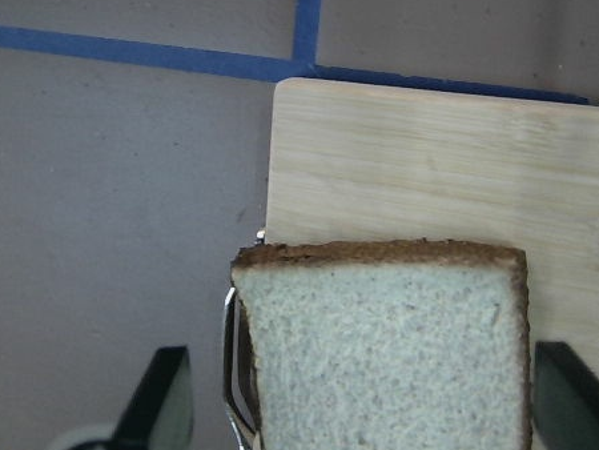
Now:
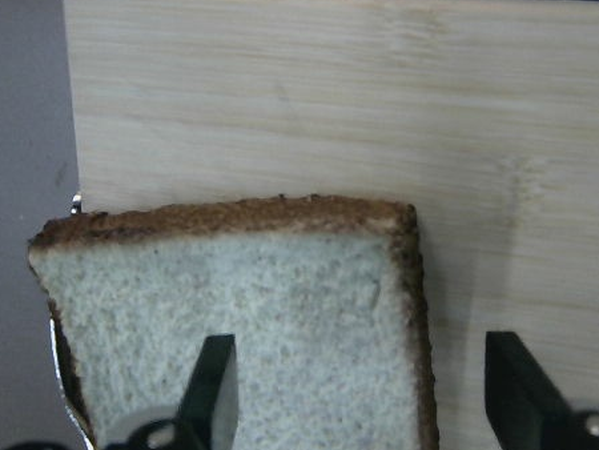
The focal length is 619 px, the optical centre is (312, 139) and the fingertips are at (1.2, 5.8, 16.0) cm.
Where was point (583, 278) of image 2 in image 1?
out of view
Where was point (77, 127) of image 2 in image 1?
[271, 180]
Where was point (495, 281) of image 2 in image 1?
[584, 311]
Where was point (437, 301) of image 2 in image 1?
[537, 324]
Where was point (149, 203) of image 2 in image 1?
[320, 239]
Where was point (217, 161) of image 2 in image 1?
[376, 211]
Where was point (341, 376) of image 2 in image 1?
[463, 376]
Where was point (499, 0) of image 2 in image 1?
[595, 109]
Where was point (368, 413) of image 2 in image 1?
[482, 406]
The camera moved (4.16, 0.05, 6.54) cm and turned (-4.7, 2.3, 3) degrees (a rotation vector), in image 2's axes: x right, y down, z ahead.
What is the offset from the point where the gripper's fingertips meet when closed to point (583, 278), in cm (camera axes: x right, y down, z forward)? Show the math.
In image 1: out of view, so can't triangulate
Depth by eye ≈ 15.5 cm
Right of the camera = (x - centre x) × depth / focal length = (583 - 312) × 15.5 / 619 = 6.8 cm
Down from the camera = (y - centre y) × depth / focal length = (278 - 139) × 15.5 / 619 = 3.5 cm
From the fingertips = (right, down, depth) - fingertips = (6.8, 3.5, 15.5) - (1.2, 5.8, 16.0) = (5.6, -2.3, -0.5) cm
Between the fingers? no
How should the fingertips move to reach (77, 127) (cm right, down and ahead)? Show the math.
In image 1: (271, 180)
Lens distortion: small
Corrected for the turn = (271, 180) rotated by (4.7, -2.3, -3) degrees = (247, 132)
Parallax in x = 247 - 77 = 170 px
Pixels from centre = 247 - 312 = -65 px
Depth = (focal length × move right - pixels from centre × move ahead) / parallax = (619 × 4.16 - (-65) × 6.54) / 170 = (2575.04 - (-425.1)) / 170 = 3000.14 / 170 = 17.6 cm
Right of the camera = (x - centre x) × depth / focal length = (77 - 312) × 17.6 / 619 = -6.7 cm
Down from the camera = (y - centre y) × depth / focal length = (127 - 139) × 17.6 / 619 = -0.3 cm
From the fingertips = (right, down, depth) - fingertips = (-6.7, -0.3, 17.6) - (1.2, 5.8, 16.0) = (-7.9, -6.1, 1.6) cm
Between the fingers? no
